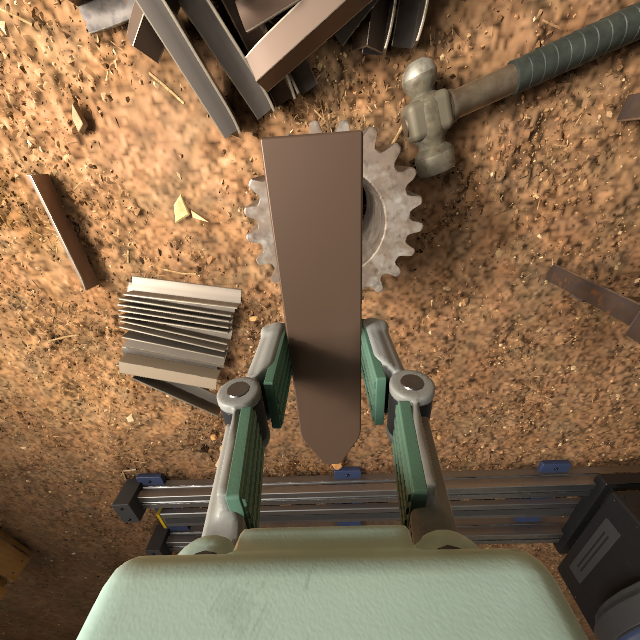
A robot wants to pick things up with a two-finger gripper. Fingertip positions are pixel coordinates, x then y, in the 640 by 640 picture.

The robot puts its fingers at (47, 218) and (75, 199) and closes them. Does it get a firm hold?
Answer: Yes

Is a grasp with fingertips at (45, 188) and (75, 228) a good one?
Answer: No

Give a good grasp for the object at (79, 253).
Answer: [[42, 205], [83, 222]]

